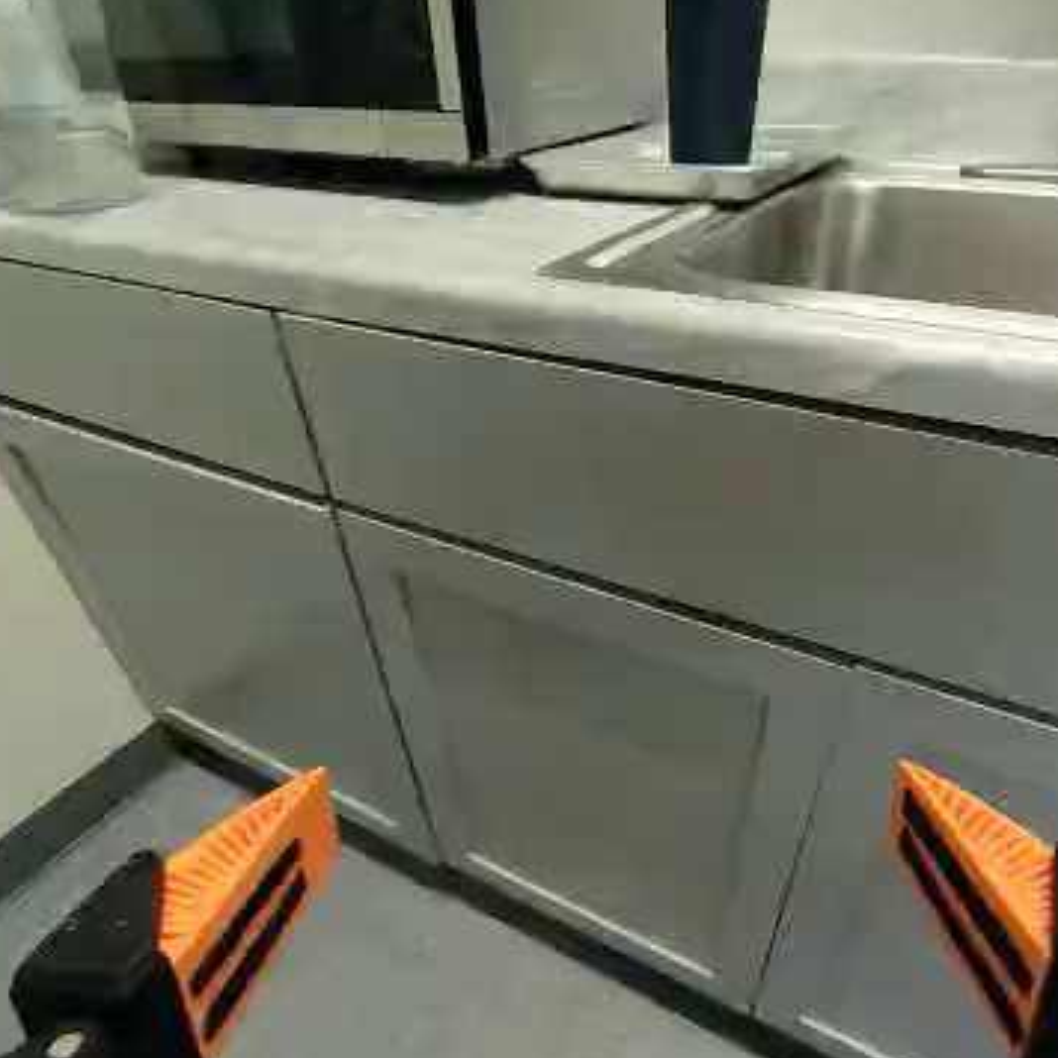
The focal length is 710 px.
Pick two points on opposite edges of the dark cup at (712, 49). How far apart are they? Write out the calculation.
Physical size ≈ 7.6 cm
Opposite edges: (670, 49), (762, 49)
Size in the image = 762 - 670 = 92 px
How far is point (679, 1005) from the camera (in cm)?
95.0
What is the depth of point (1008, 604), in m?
0.392
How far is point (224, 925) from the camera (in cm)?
13.1
